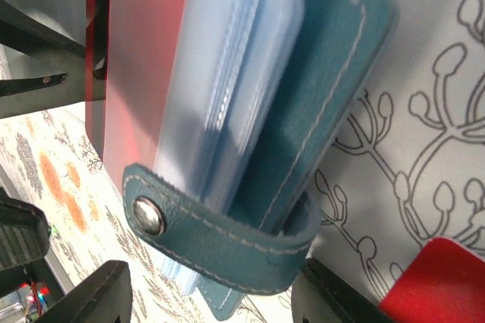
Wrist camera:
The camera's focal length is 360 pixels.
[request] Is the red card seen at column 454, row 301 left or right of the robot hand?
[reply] Right for the red card seen at column 454, row 301.
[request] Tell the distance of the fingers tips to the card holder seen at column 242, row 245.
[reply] My estimate: 33 mm.
